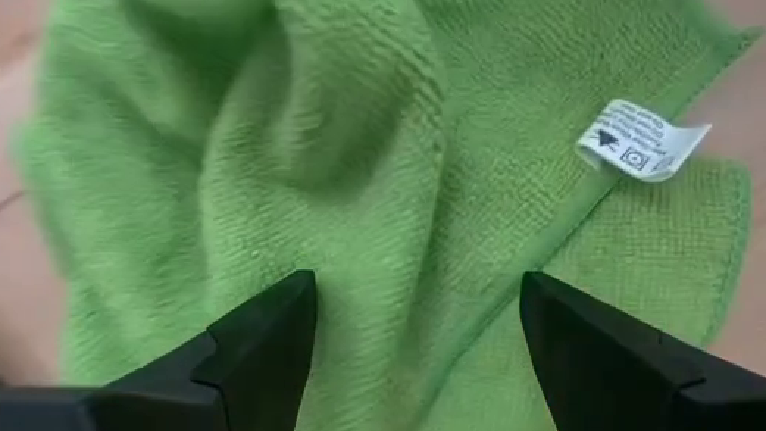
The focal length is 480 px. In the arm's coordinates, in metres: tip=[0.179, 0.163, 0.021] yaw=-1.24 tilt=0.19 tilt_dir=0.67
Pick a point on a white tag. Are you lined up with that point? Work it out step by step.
White tag: at (638, 139)
Spot straight below the gripper: (424, 280)
Offset right in the picture ≈ 0.053 m
Offset up in the picture ≈ 0.035 m
Picture right, in the arm's axes = (cos(yaw), sin(yaw)) = (cos(-1.24), sin(-1.24)) = (0.325, -0.946)
Picture up, in the arm's axes = (-sin(yaw), cos(yaw)) = (0.946, 0.325)
Move = offset right * picture right + offset up * picture up = 0.053 * (0.325, -0.946) + 0.035 * (0.946, 0.325) = (0.050, -0.039) m
Goal = tip + move = (0.179, 0.163) + (0.050, -0.039) = (0.229, 0.124) m
Length of the move = sqrt(0.050^2 + (-0.039)^2) = 0.063 m
Lined up (within 0.02 m)? 0.063 >= 0.02, so no
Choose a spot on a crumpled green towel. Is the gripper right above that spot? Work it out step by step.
Crumpled green towel: at (393, 137)
Spot straight below the gripper: (424, 280)
Offset right in the picture ≈ -0.007 m
Offset up in the picture ≈ 0.035 m
Picture right, in the arm's axes = (cos(yaw), sin(yaw)) = (cos(-1.24), sin(-1.24)) = (0.325, -0.946)
Picture up, in the arm's axes = (-sin(yaw), cos(yaw)) = (0.946, 0.325)
Move = offset right * picture right + offset up * picture up = -0.007 * (0.325, -0.946) + 0.035 * (0.946, 0.325) = (0.031, 0.018) m
Goal = tip + move = (0.179, 0.163) + (0.031, 0.018) = (0.210, 0.181) m
Length of the move = sqrt(0.031^2 + 0.018^2) = 0.036 m
Lined up (within 0.02 m)? 0.036 >= 0.02, so no
